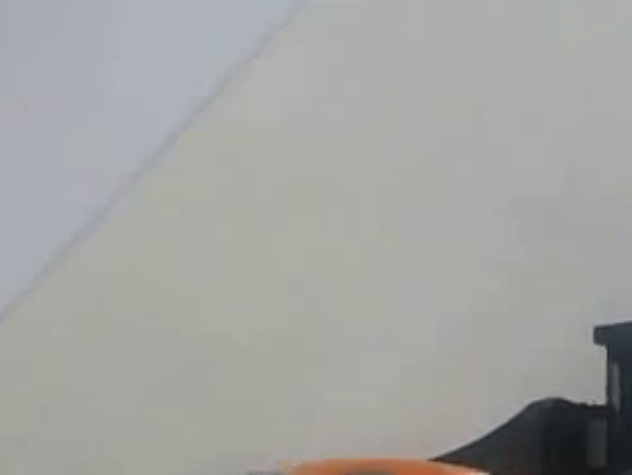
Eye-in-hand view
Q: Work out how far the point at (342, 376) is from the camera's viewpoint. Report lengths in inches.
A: 22.5
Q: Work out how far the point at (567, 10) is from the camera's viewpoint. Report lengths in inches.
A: 28.6
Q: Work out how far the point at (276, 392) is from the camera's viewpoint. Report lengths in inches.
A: 22.4
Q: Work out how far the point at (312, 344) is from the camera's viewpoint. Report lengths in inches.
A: 23.1
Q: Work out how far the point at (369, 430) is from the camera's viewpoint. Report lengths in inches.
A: 21.6
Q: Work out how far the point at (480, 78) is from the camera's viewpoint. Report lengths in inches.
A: 27.4
